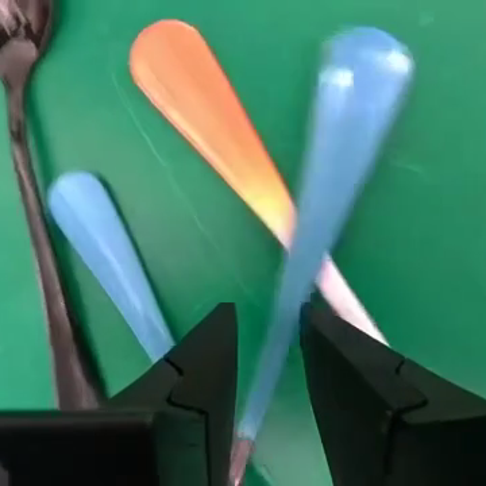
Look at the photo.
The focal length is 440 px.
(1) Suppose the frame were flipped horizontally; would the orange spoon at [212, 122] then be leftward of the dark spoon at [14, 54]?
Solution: Yes
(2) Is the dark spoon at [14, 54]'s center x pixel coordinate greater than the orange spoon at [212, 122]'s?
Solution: No
